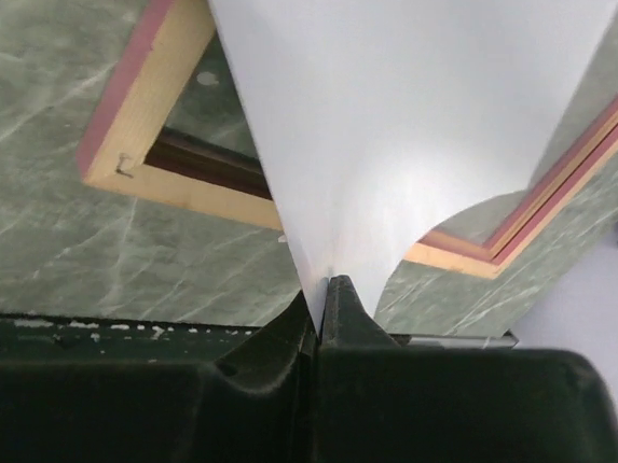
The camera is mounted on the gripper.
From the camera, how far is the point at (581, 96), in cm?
30.5 cm

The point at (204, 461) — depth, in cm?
3.6 cm

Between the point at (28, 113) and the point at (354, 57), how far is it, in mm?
119 mm

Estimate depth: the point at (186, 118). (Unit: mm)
190 mm

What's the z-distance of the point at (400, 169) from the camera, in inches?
9.1 in

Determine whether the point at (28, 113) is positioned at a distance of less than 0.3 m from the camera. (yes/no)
Yes

